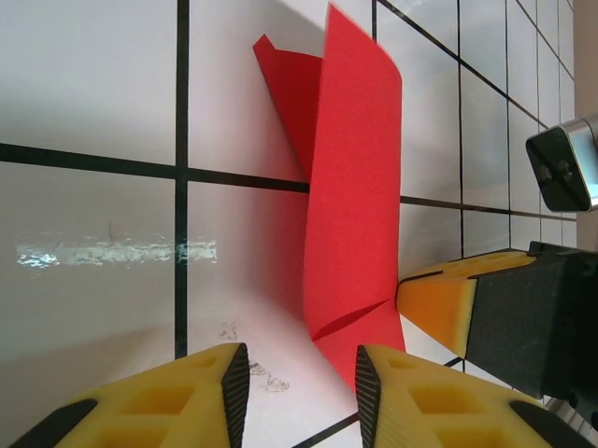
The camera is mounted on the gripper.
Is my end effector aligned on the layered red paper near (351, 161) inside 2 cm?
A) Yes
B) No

B

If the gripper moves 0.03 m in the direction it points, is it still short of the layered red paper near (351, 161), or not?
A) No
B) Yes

B

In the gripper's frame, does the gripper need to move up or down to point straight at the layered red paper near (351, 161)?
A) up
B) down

A

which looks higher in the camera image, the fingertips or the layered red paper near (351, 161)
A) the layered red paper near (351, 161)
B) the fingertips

A

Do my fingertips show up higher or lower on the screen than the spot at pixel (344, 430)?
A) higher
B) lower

A

